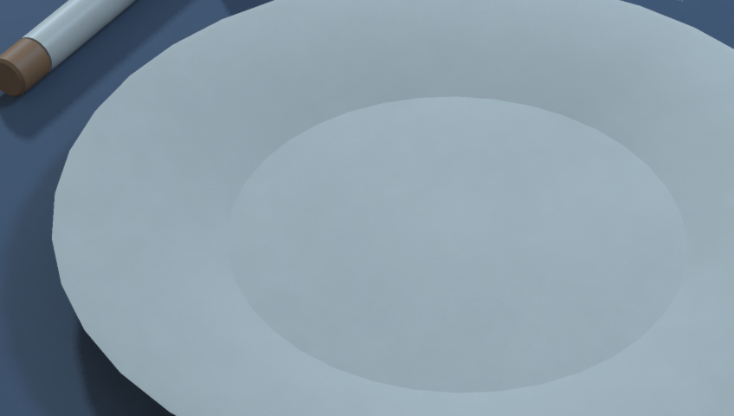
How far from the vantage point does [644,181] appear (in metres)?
0.743

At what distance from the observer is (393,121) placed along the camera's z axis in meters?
0.766

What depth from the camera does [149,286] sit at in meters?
0.693

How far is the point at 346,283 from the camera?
27.78 inches

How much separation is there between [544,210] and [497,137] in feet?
0.126

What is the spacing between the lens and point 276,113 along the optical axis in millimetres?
764

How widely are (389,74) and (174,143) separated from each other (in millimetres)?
79

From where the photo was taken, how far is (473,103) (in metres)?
0.774

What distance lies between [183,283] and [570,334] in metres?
0.112

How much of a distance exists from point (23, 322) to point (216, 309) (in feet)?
0.187

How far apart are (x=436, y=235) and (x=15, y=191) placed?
0.132 meters

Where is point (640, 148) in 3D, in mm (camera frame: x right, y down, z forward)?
(86, -19, 754)

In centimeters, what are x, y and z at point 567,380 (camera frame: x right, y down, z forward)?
(5.6, 4.8, 67.3)

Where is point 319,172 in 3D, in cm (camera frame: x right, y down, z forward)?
(-1.5, -1.1, 74.6)

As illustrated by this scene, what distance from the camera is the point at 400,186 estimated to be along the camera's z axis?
0.741 metres

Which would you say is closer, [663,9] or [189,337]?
[189,337]

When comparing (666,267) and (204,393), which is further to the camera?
(666,267)

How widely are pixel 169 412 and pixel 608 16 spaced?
0.712ft

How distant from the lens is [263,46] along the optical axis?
0.782 metres

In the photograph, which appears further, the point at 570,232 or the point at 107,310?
the point at 570,232

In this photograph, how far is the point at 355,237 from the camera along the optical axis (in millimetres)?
722

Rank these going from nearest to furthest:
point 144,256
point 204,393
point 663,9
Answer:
point 204,393
point 144,256
point 663,9

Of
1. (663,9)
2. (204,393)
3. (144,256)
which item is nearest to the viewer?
(204,393)
